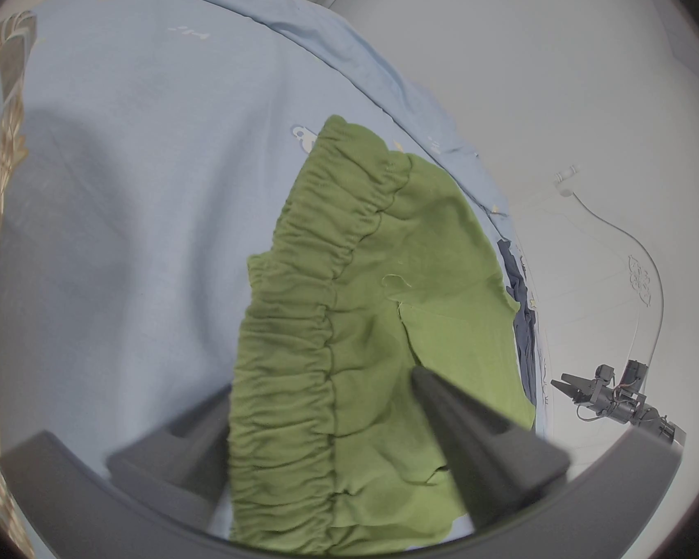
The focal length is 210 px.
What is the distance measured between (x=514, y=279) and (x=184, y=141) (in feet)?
2.524

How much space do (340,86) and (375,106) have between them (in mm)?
92

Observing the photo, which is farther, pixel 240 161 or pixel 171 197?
pixel 240 161

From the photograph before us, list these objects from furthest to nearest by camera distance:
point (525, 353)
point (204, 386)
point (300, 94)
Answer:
point (525, 353), point (300, 94), point (204, 386)

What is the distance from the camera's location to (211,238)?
0.084m

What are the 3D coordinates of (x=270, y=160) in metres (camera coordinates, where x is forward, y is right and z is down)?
(0.122, -0.052, -0.079)

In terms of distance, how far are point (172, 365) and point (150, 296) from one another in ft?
0.090

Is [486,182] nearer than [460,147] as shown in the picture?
No

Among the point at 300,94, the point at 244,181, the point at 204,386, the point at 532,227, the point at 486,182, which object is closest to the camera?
the point at 204,386

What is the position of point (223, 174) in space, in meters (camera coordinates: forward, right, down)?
(0.095, -0.068, -0.056)

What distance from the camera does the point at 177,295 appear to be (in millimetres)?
68

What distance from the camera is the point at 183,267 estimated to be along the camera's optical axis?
0.072m

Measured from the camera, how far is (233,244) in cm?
9.1

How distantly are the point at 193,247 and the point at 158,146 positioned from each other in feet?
0.214

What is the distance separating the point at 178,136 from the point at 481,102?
1.539 m

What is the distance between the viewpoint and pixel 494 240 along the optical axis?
0.600m

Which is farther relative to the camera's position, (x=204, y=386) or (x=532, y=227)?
(x=532, y=227)

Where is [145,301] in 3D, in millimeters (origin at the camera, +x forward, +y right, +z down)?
(59, -76, 9)

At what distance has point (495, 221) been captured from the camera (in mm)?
653

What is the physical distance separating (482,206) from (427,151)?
1.075 feet

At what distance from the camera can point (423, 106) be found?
0.380 meters

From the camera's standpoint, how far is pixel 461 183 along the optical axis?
48.9 cm

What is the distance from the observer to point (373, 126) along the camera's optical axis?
0.261 meters
